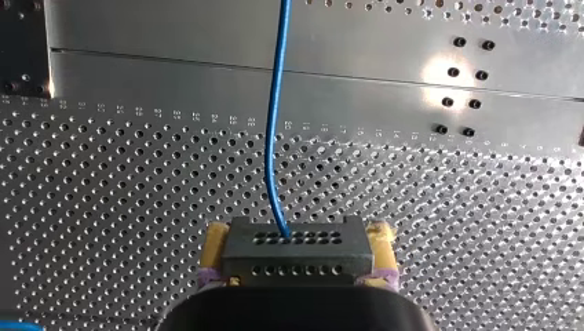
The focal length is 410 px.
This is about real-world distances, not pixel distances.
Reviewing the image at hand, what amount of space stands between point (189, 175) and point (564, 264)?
0.464 meters

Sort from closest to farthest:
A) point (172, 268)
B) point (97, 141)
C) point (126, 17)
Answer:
point (126, 17) < point (97, 141) < point (172, 268)

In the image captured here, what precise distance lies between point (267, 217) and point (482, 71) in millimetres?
281

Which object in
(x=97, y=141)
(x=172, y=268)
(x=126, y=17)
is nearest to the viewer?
(x=126, y=17)

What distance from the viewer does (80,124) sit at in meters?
0.447

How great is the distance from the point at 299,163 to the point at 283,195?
0.144ft

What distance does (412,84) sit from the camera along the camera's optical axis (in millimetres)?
439

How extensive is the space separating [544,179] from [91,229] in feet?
1.725

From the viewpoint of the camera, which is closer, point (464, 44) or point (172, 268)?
point (464, 44)

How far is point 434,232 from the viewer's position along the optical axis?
0.493 metres

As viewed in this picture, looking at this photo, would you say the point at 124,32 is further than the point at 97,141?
No

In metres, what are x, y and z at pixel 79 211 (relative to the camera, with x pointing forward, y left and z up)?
(0.477, 0.246, -0.039)

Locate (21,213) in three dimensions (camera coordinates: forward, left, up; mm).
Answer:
(476, 312, -41)

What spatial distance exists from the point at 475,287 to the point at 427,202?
0.133m

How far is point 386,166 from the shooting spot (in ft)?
1.529

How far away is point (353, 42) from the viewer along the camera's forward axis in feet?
1.391

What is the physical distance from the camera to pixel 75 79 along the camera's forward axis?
432 millimetres

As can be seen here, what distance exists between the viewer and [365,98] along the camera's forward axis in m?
0.442

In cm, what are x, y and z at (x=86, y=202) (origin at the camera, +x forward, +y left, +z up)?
(47.4, 23.6, -2.8)

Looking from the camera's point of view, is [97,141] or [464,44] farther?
[97,141]

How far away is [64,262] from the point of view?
497 mm

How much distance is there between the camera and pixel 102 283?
20.04 inches

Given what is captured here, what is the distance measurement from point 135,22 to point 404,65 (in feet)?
0.905
